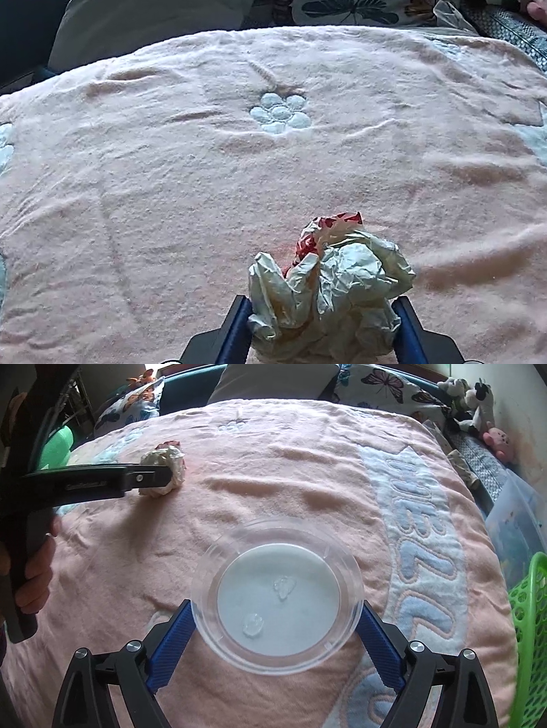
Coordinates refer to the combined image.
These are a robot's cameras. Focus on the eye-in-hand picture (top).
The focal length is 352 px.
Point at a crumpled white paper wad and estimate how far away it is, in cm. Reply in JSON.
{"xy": [332, 302], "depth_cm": 10.4}
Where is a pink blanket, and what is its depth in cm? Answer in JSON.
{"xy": [206, 183], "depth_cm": 18.1}
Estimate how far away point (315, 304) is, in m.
0.108
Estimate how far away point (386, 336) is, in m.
0.105
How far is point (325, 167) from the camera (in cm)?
19.6
